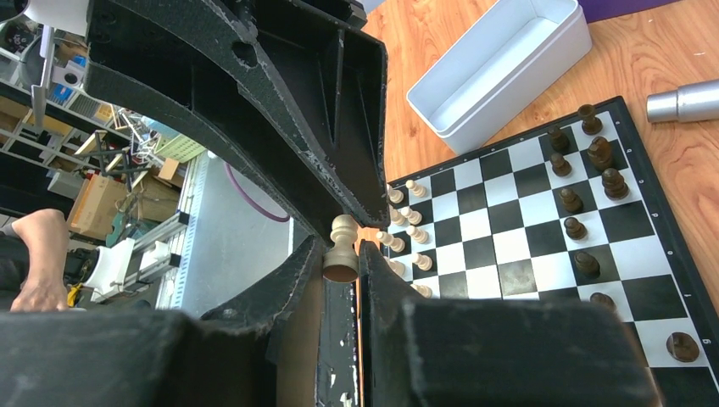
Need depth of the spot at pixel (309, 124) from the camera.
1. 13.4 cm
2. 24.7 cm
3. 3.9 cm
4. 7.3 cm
1
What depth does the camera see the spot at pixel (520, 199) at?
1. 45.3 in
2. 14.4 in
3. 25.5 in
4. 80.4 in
2
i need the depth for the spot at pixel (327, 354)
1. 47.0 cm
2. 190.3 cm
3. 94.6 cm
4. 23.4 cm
1
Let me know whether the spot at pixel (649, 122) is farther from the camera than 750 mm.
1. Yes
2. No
2
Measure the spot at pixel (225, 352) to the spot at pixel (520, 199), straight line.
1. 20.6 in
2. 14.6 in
2
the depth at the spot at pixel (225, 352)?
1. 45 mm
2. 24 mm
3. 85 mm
1
